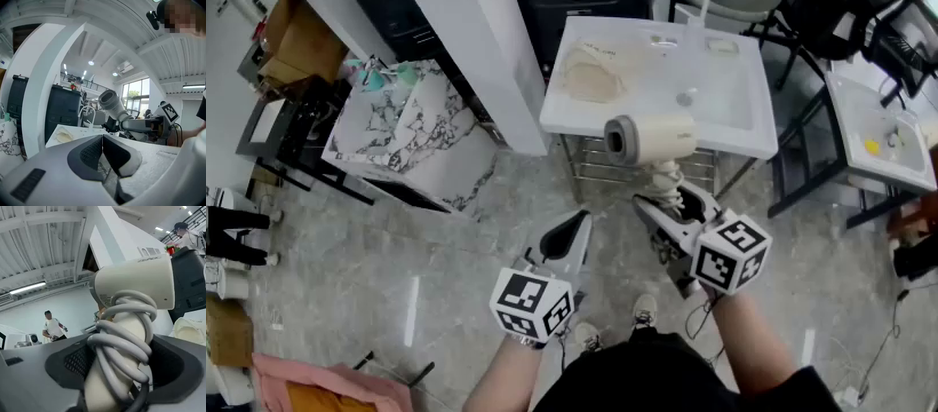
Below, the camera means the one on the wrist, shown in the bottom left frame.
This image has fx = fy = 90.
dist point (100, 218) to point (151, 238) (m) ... 2.958
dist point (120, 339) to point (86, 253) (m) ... 2.871
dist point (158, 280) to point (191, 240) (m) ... 1.542
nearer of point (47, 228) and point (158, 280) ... point (158, 280)
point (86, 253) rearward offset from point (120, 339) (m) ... 2.347
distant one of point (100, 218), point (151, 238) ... point (151, 238)
